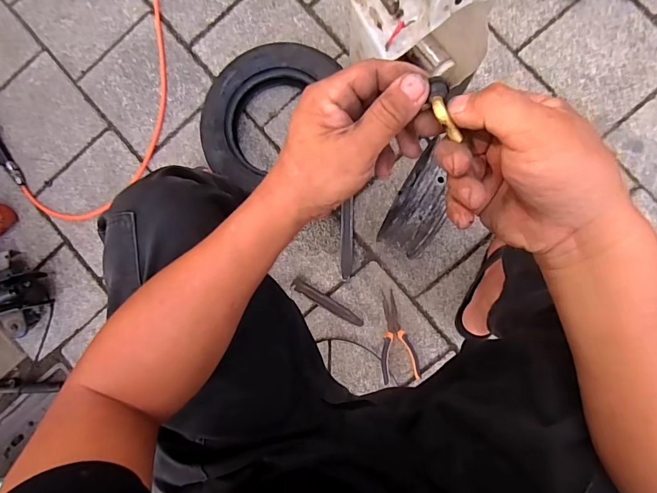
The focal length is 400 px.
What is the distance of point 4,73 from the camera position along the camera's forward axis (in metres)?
0.86

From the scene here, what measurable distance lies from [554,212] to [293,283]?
65.1 cm

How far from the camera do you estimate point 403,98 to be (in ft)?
0.90

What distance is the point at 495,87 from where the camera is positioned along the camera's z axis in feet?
0.82

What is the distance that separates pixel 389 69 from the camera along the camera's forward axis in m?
0.29

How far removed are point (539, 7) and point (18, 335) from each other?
1.29 meters

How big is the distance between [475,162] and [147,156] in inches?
30.28

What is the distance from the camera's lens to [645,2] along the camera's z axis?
2.779 ft

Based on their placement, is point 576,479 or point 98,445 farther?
point 576,479

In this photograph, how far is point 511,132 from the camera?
0.25m

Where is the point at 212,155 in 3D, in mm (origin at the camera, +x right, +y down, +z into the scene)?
(-235, -182, 786)

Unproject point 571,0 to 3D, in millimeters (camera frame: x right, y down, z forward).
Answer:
(494, -504, 853)

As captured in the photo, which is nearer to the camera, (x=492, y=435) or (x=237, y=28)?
(x=492, y=435)

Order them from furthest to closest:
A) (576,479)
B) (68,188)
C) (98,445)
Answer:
(68,188) > (576,479) > (98,445)

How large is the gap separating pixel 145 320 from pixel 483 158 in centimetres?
28.6

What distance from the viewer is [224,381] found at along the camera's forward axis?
41.5 centimetres

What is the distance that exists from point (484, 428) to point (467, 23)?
661mm

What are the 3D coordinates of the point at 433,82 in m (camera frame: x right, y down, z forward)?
(0.071, -0.113, 0.280)

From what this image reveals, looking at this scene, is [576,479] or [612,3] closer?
[576,479]

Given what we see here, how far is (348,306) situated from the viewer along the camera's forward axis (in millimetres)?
864

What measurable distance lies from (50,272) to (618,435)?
100.7cm

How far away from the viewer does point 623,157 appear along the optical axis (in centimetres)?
85.3

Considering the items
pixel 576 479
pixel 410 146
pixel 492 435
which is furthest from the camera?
pixel 492 435
